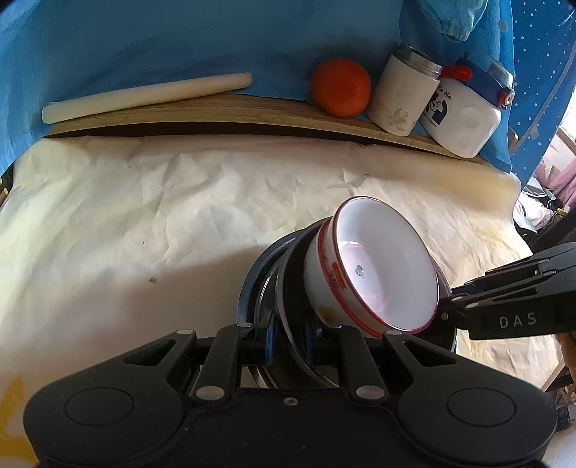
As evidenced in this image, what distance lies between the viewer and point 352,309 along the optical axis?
0.12 m

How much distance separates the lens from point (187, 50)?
235 mm

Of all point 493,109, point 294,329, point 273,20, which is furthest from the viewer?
point 493,109

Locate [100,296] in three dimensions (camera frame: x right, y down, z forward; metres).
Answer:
(-0.138, 0.044, 0.162)

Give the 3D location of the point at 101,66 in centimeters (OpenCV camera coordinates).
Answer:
(-19.4, -17.9, 19.5)

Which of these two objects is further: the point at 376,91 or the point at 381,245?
the point at 376,91

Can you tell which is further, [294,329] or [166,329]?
[166,329]

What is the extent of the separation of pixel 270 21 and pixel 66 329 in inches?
13.35

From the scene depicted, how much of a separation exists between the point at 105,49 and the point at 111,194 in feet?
0.51

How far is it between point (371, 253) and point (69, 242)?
242 millimetres

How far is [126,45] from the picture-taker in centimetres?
19.5

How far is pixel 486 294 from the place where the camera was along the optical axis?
0.12 metres

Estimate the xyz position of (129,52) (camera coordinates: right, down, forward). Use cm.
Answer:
(-16.6, -19.4, 20.3)

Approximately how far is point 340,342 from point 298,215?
0.19m

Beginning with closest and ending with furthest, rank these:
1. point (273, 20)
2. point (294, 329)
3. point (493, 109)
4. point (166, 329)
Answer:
point (294, 329) < point (166, 329) < point (273, 20) < point (493, 109)

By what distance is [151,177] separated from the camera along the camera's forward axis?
254mm

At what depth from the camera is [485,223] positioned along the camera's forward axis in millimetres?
354

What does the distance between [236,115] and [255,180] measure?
7.1 cm

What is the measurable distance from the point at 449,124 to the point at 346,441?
1.239 ft

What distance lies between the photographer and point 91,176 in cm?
23.6

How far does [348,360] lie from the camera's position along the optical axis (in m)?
0.07

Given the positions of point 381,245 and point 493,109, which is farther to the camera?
point 493,109

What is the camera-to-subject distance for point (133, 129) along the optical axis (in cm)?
26.0
